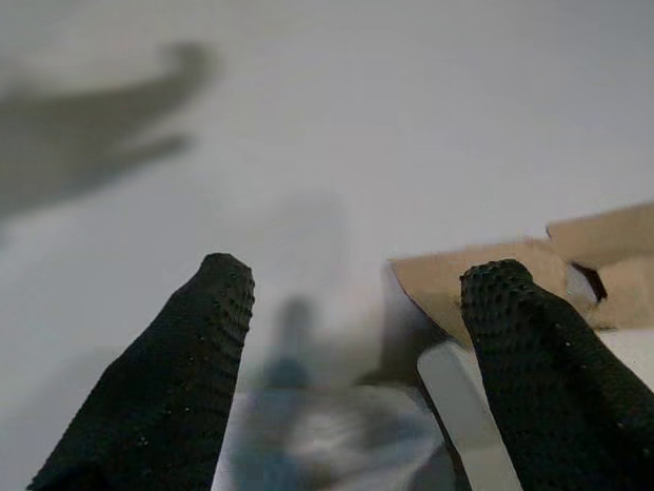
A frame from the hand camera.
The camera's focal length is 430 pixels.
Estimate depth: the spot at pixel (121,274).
14.7 cm
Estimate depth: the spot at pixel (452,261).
16.6 cm
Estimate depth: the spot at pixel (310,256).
16.0 cm
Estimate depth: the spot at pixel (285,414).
12.8 cm
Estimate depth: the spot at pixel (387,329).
14.8 cm
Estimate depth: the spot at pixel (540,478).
6.9 cm
